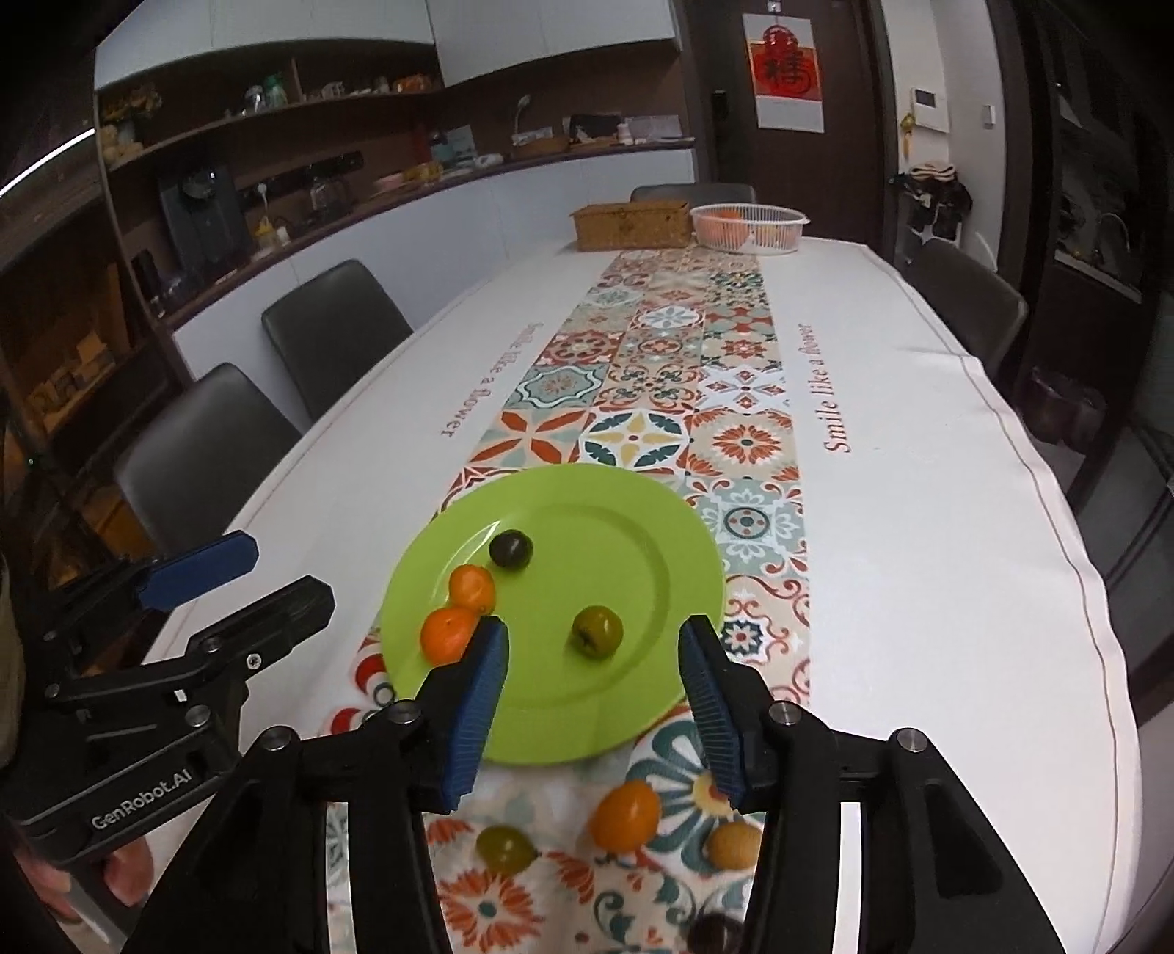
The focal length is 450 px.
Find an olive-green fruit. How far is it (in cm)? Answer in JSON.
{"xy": [596, 630], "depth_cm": 23.6}
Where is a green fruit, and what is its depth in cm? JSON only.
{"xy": [505, 849], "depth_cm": 16.2}
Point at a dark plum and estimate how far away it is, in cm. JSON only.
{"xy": [511, 549], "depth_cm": 29.3}
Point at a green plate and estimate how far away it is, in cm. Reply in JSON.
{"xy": [630, 529], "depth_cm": 30.7}
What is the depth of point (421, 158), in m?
1.662
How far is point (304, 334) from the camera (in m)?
0.873
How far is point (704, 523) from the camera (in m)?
0.285
